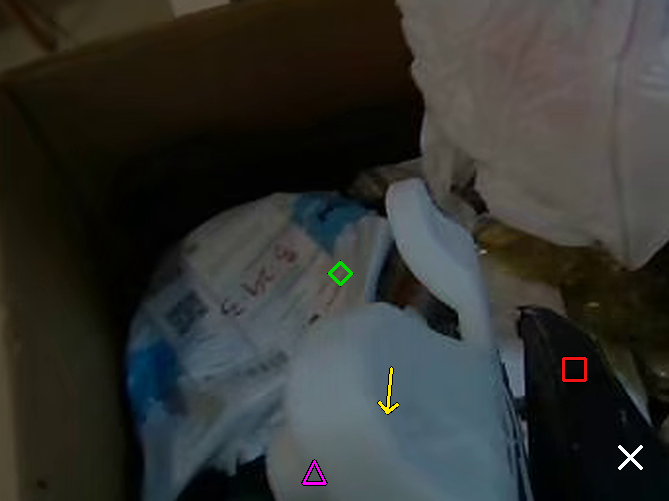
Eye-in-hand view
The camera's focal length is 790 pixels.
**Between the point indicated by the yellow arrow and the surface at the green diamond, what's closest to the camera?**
The point indicated by the yellow arrow

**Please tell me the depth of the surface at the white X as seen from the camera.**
7.0 cm

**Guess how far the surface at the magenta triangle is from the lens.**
6.3 cm

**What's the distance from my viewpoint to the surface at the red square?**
8.0 cm

